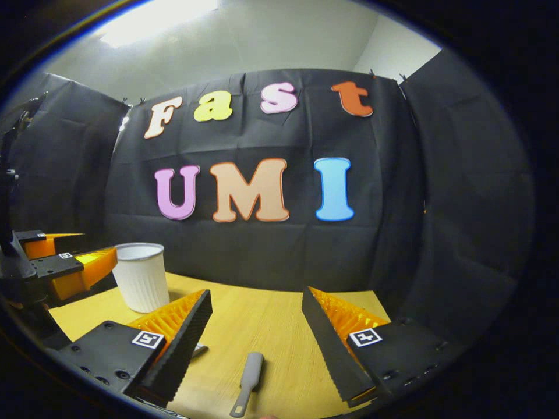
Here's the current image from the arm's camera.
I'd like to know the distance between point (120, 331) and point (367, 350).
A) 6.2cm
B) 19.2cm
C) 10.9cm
C
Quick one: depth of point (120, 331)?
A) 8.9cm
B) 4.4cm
B
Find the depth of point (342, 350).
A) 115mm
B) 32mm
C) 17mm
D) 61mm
D
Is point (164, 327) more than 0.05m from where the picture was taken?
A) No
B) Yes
B
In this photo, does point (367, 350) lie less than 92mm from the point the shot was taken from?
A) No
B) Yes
B
